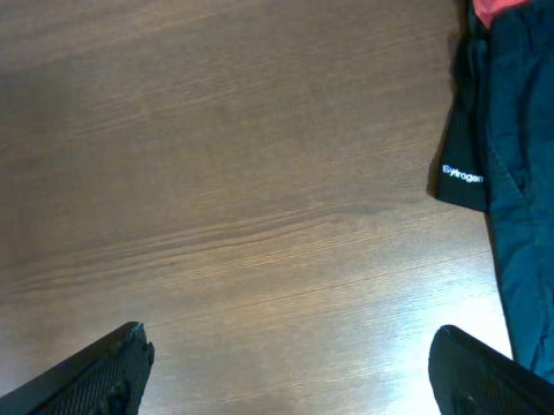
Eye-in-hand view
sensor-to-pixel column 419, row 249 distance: 43 centimeters
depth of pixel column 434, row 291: 43 centimeters
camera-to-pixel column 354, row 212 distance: 44 centimeters
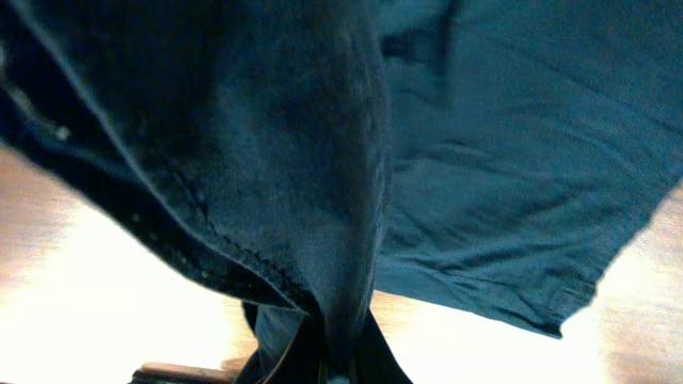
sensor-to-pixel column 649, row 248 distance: 30 centimeters
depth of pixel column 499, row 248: 29 centimeters
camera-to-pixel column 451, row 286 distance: 32 centimeters
